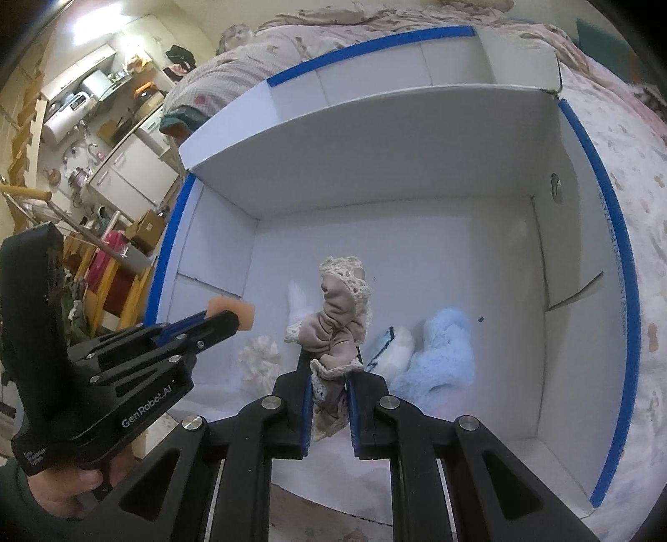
Camera distance of the spot at (136,337) in cm? A rough figure will do.
Depth: 14 centimeters.
the depth at the spot at (285,242) in cm? A rough figure will do.
The depth is 29 centimeters.
Quick sanity check: the spot at (169,242) more than 35 centimeters out from the camera?
no
Kindly provide the distance between the spot at (136,337) and the spot at (169,242). Report lengths in cm. A rough figure will do.
About 11 centimeters, straight-line.
